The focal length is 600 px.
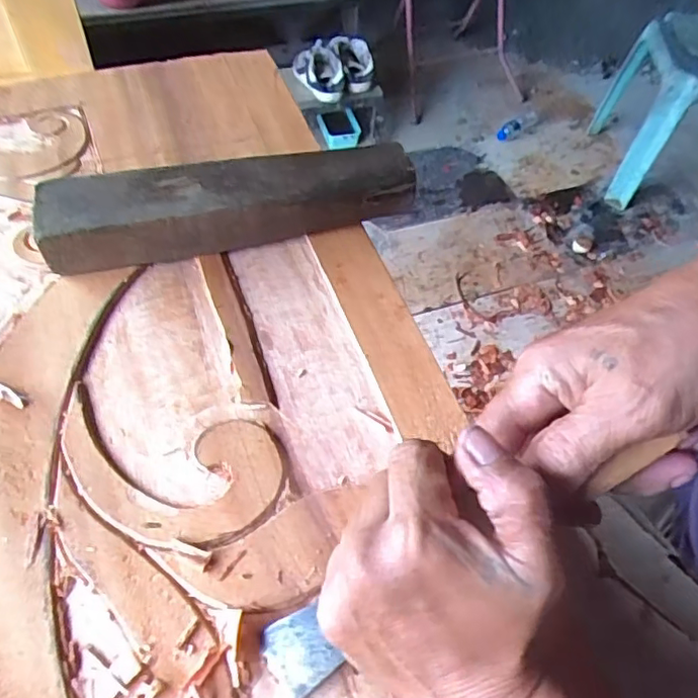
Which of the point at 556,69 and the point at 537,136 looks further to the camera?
the point at 556,69

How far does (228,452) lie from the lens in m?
0.351

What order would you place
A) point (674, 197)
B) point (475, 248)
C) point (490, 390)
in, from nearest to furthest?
point (490, 390), point (475, 248), point (674, 197)

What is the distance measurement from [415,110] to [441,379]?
183.7 centimetres

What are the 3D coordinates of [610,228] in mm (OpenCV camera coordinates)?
(809, -374, 1856)

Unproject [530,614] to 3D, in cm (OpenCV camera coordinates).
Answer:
(7.2, 10.5, 23.7)

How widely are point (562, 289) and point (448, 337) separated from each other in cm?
38.8

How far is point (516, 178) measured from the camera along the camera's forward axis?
1.961 metres

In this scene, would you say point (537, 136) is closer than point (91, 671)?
No

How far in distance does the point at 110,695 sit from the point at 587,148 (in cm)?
222.1

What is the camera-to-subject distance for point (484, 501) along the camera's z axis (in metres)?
0.238

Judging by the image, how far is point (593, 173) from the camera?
207.3 cm

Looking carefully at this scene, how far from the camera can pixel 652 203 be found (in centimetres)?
191.2

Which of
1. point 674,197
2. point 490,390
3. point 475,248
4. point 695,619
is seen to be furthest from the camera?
point 674,197

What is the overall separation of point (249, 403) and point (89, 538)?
115 millimetres

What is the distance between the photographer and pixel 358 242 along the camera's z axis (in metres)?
0.456

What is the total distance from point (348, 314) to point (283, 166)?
0.121m

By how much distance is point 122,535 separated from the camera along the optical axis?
1.056 ft

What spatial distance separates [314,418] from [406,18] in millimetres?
1622

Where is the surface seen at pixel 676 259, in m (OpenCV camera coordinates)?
(1.002, -0.274, 1.837)

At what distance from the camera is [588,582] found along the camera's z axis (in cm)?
35.3

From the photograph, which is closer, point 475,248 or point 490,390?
point 490,390

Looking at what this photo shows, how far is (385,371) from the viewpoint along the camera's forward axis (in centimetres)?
39.3
